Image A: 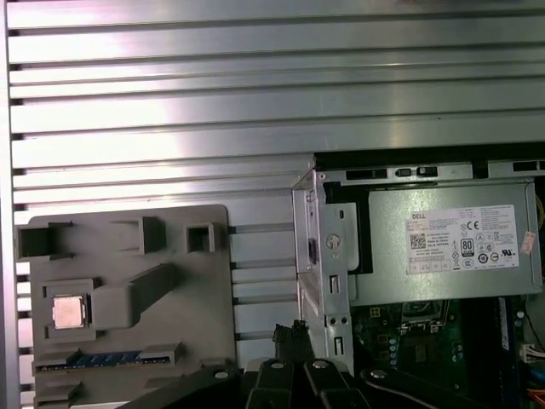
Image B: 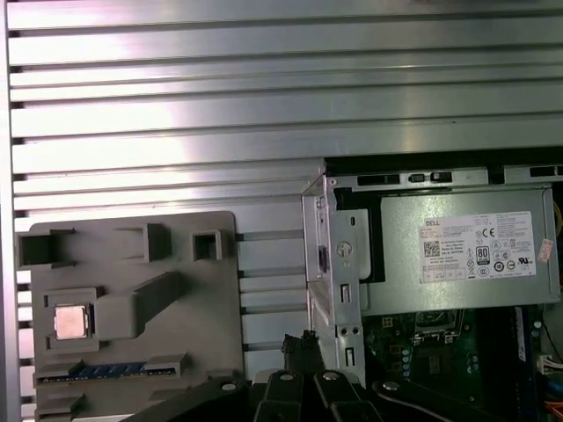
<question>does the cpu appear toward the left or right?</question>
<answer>left</answer>
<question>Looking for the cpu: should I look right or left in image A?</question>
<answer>left</answer>
